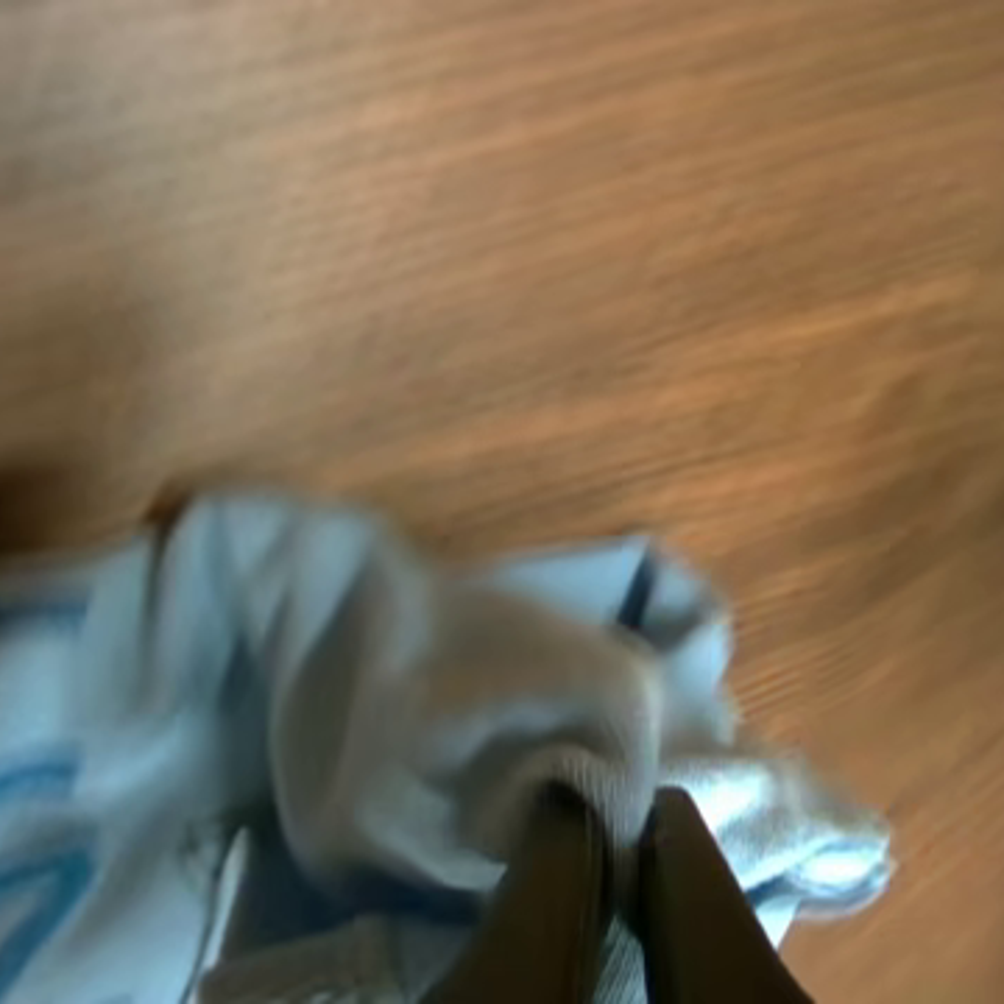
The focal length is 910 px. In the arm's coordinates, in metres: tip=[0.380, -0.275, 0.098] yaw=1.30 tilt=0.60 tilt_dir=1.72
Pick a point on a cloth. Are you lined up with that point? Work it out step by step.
Cloth: at (179, 751)
Going straight down, the gripper lands at: (418, 640)
Error right in the image ≈ -0.036 m
Error up in the image ≈ -0.016 m
Image right, in the arm's axes = (cos(yaw), sin(yaw)) = (cos(1.30), sin(1.30)) = (0.267, 0.964)
Image up, in the arm's axes = (-sin(yaw), cos(yaw)) = (-0.964, 0.267)
Move = error right × image right + error up × image up = -0.036 × (0.267, 0.964) + (-0.016) × (-0.964, 0.267) = (0.006, -0.039) m
Goal = tip + move = (0.380, -0.275) + (0.006, -0.039) = (0.386, -0.314) m
Distance to move = √(0.006² + (-0.039)²) = 0.039 m
Lined up (within 0.02 m)? 0.039 ≥ 0.02, so no
